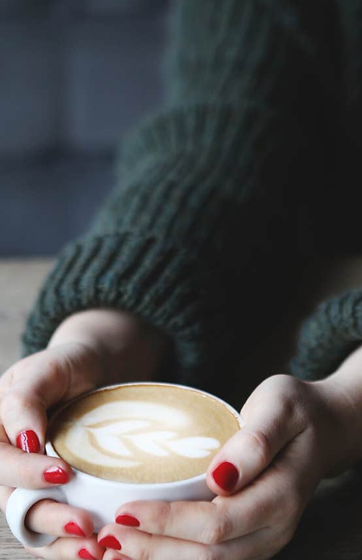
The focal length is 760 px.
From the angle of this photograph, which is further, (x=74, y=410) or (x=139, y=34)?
(x=139, y=34)

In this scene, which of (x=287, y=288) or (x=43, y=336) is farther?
(x=287, y=288)

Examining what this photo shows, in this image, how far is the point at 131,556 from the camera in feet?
1.28

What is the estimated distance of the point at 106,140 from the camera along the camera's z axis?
1.37 meters

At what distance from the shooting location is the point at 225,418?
0.44 metres

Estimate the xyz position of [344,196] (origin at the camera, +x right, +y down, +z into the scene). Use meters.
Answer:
(0.21, -0.11, 0.99)

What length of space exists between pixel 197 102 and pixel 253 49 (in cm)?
10

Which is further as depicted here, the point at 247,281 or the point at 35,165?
the point at 35,165

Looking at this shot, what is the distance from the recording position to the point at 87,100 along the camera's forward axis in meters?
1.35

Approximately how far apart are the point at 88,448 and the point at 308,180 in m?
0.56

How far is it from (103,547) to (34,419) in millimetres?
81

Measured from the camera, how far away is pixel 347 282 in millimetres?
802

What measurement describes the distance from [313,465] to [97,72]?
3.39 feet

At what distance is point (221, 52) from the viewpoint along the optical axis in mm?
891

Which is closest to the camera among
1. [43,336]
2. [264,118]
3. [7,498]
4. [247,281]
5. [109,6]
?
[7,498]

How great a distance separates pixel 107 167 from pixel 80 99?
136mm

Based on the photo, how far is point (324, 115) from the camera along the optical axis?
94cm

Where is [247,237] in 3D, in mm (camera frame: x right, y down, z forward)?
(62, -40, 722)

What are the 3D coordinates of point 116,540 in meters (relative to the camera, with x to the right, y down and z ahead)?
(-0.03, 0.14, 0.39)

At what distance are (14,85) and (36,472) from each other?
1.05 metres

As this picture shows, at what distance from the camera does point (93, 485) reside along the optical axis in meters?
0.39

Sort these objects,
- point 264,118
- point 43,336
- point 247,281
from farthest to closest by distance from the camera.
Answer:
point 264,118, point 247,281, point 43,336

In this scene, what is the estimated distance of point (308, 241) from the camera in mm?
876
